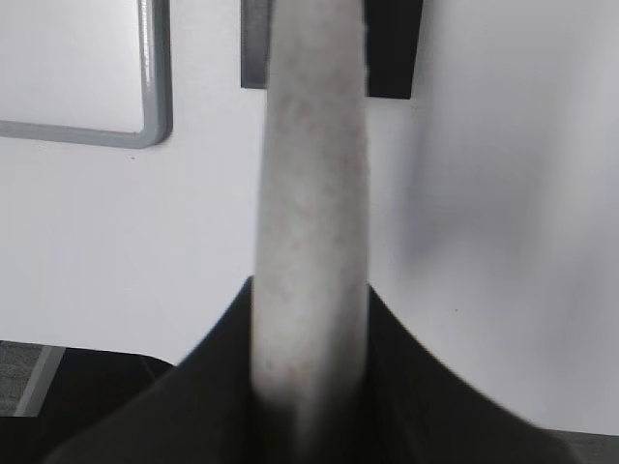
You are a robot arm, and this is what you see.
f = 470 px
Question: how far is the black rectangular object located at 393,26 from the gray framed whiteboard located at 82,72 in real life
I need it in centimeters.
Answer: 14.3

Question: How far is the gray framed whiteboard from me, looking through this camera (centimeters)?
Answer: 22.2

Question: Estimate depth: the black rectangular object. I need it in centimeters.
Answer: 20.9

